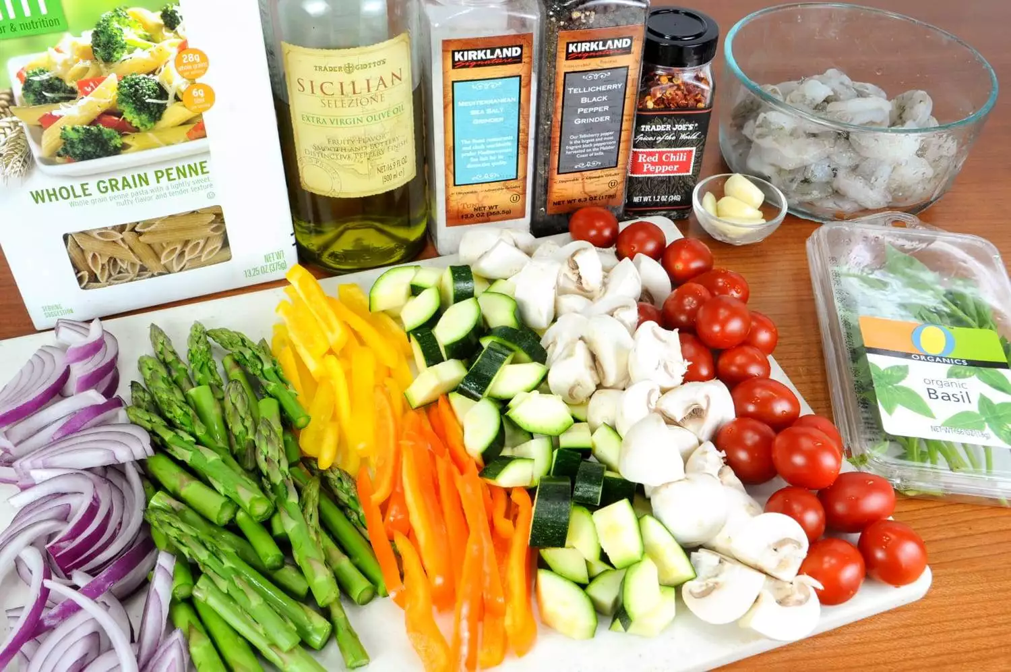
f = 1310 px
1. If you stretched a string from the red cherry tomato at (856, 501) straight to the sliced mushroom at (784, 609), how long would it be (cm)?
It's about 7.2 cm.
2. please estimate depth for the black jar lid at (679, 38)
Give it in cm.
The camera is 74.3 cm from the black jar lid at (679, 38).
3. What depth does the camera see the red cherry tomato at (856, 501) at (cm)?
63.0 cm from the camera.
